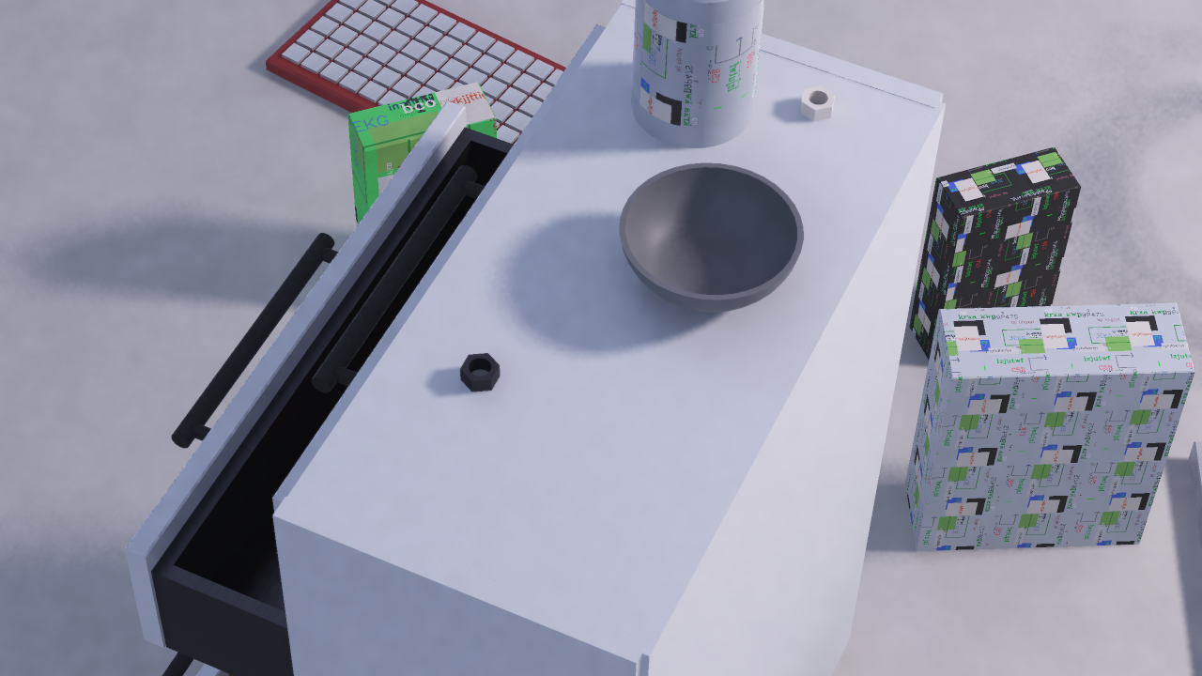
Question: Next: the box seen at (994, 238) or the nut seen at (480, 364), which is closer to the camera?
Answer: the nut

Question: Compute the depth of the spot at pixel (125, 381) in camera coordinates.
Answer: 6.0 feet

Question: Can you tell me which is farther away, the spot at pixel (803, 101) or the spot at pixel (152, 94)?
Answer: the spot at pixel (152, 94)

Question: Estimate the distance from the camera to the spot at pixel (800, 397).
Answer: 4.0 feet

Question: From this vantage point, how far off is the spot at pixel (418, 74)?
Answer: 6.6 feet

Question: Tell me the distance from the camera to the spot at pixel (850, 591).
Answer: 5.3 feet

Question: What depth does the camera see the spot at pixel (378, 81) at?
Answer: 6.5 feet

